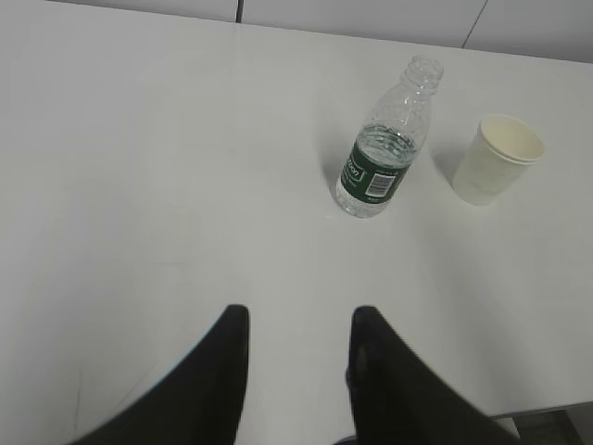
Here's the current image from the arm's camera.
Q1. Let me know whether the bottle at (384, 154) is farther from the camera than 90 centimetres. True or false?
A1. False.

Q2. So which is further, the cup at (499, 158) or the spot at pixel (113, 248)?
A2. The cup at (499, 158).

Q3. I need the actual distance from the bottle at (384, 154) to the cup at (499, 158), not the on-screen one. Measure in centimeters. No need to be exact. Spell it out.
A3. Fourteen centimetres.

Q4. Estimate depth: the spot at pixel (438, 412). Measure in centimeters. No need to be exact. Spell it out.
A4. Seven centimetres.

